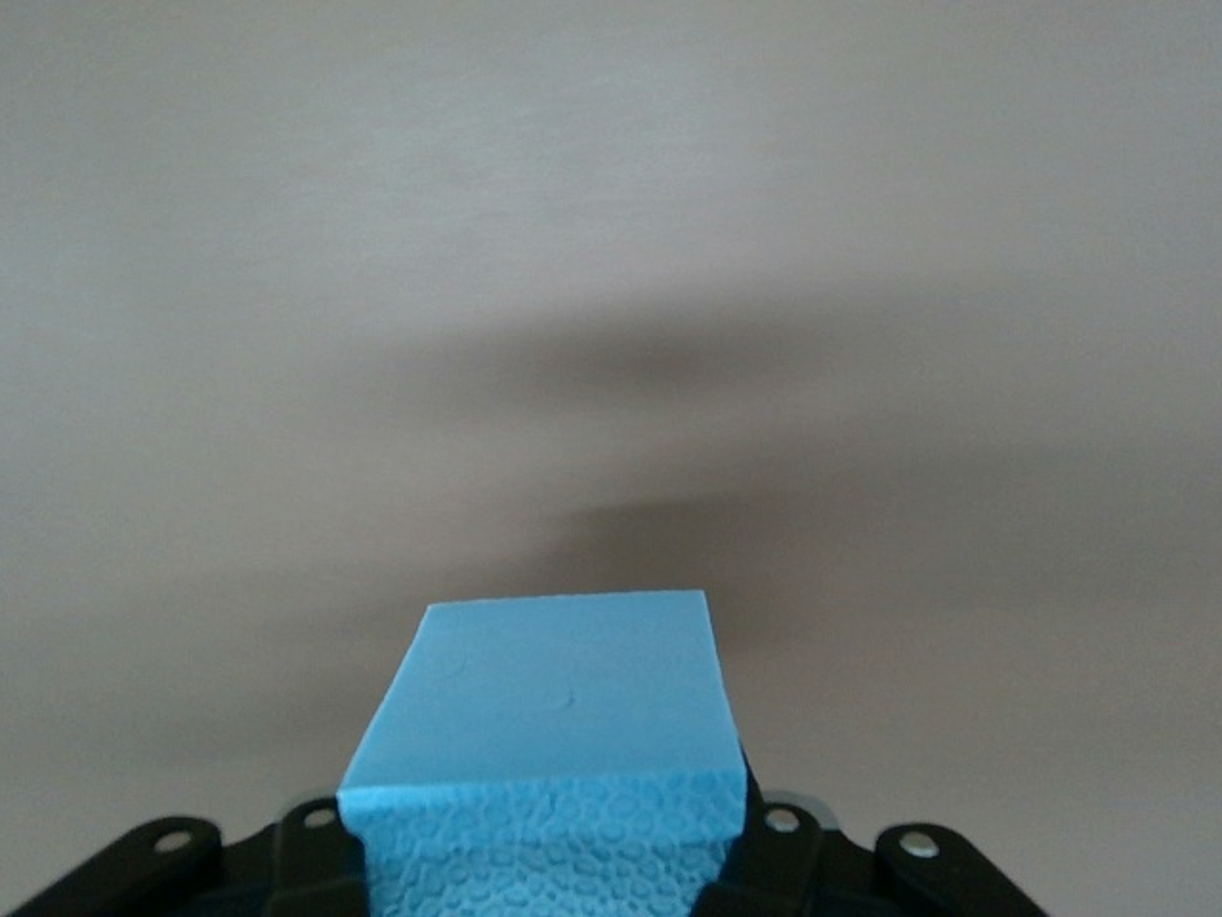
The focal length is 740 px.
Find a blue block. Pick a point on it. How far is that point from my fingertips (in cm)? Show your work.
Where the fingertips would meet: at (570, 746), depth ≈ 16.4 cm
Blue block: at (548, 765), depth ≈ 11.2 cm
Ahead = object depth - fingertip depth = 11.2 - 16.4 = -5.2 cm
Right of the fingertips ≈ 0.0 cm
Down from the fingertips ≈ -1.7 cm
Distance = √(ahead² + right² + down²) = √((-5.2)² + 0.0² + (-1.7)²) = 5.5 cm
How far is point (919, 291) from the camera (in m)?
0.236
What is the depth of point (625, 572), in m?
0.263
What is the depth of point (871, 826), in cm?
29.5
